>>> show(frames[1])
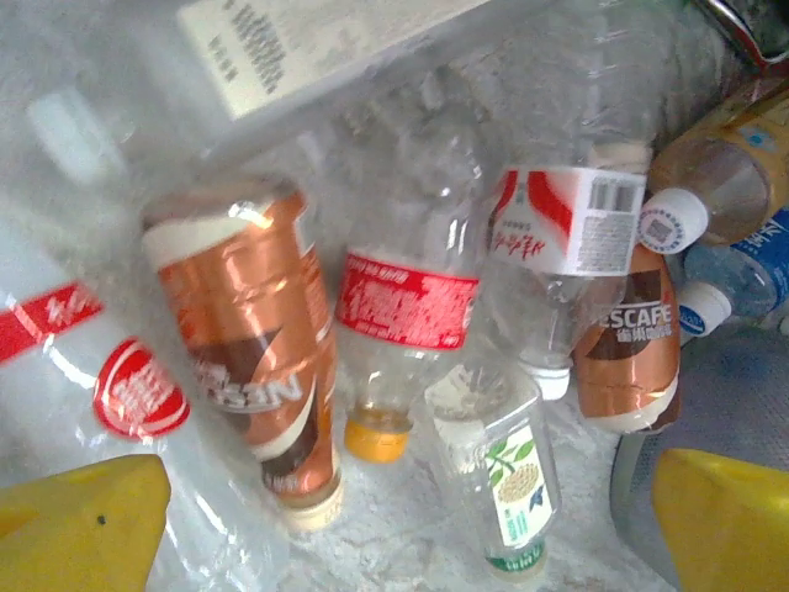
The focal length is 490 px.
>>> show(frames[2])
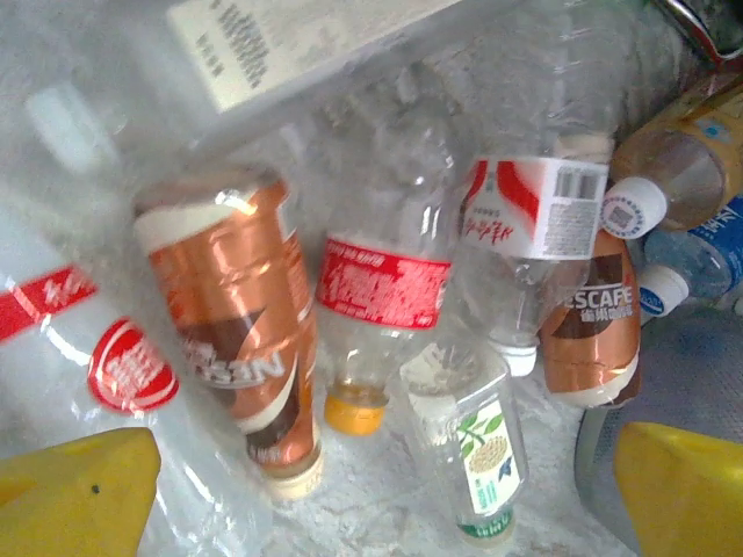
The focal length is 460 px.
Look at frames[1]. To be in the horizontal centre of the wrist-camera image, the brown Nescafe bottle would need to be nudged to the right.
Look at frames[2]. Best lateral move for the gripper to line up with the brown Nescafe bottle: left.
